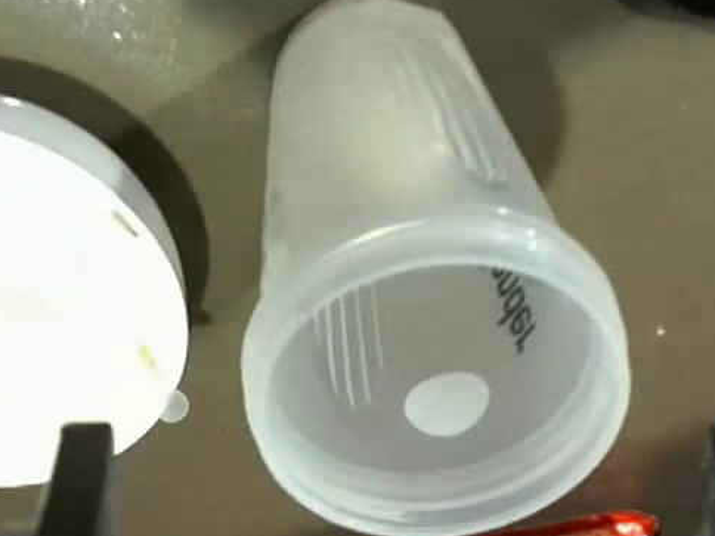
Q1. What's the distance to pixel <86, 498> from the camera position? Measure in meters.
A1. 0.128 m.

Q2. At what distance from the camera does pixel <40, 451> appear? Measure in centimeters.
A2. 42.2 cm.

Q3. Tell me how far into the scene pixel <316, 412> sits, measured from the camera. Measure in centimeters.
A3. 28.0 cm.

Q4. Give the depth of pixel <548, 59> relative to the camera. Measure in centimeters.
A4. 42.0 cm.

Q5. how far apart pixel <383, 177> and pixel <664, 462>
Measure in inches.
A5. 13.1 in.

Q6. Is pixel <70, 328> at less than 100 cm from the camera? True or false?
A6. True.

